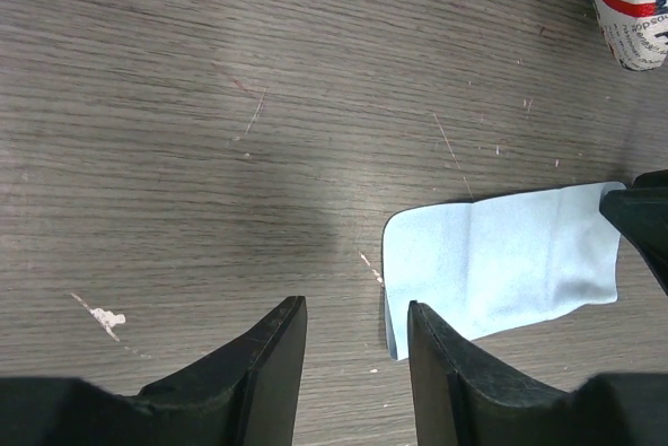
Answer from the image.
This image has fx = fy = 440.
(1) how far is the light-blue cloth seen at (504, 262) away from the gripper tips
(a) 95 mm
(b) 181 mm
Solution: (a) 95 mm
